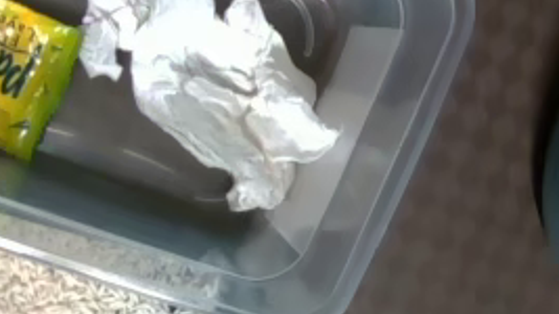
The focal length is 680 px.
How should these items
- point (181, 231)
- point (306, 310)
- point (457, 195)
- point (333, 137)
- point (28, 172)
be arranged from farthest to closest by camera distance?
point (457, 195) → point (181, 231) → point (28, 172) → point (333, 137) → point (306, 310)

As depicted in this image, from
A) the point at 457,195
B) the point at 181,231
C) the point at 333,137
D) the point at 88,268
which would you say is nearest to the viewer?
the point at 88,268

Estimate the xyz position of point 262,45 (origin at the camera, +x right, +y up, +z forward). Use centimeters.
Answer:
(-0.6, 4.2, 25.9)

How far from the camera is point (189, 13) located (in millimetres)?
247

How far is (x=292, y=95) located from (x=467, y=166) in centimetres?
12.0

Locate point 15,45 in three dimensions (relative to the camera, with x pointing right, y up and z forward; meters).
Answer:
(-0.102, 0.043, 0.263)

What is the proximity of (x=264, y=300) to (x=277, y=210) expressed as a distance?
0.07m

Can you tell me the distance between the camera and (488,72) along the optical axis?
1.068 ft

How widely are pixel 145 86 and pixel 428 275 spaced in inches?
6.63

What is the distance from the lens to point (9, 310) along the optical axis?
0.938 ft

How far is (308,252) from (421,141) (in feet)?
0.19

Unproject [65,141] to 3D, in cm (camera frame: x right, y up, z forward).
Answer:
(-8.8, 0.6, 28.0)

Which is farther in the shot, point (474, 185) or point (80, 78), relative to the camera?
point (474, 185)

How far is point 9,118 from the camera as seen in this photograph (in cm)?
26.7

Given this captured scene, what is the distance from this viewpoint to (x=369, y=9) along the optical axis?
0.26 meters

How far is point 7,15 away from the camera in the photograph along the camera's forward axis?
0.26 metres

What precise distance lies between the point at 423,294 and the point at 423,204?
0.05 metres

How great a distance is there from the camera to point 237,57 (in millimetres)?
259

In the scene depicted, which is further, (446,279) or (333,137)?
(446,279)

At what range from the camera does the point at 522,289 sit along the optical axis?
351mm

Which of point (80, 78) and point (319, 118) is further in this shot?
point (80, 78)

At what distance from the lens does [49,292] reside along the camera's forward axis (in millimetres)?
289

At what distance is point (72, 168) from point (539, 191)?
0.23 meters
